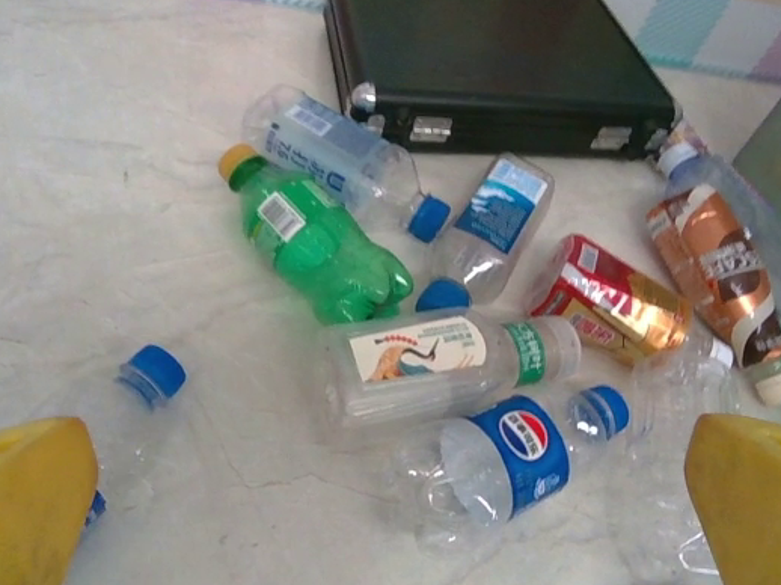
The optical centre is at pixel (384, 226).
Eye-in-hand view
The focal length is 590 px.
Q: In millimetres, how far is the white-labelled bottle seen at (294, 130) from the fingertips along x, y and z, given camera axes x forward, y right, z down? Positive values mean it lies in that axis's positive direction from the fingertips.
A: [325, -64, -103]
Q: Roughly where is the blue label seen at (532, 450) relative to the camera, in millimetres? Use x forward, y right, z down for the axes and give x, y, z.
A: [299, 75, 113]
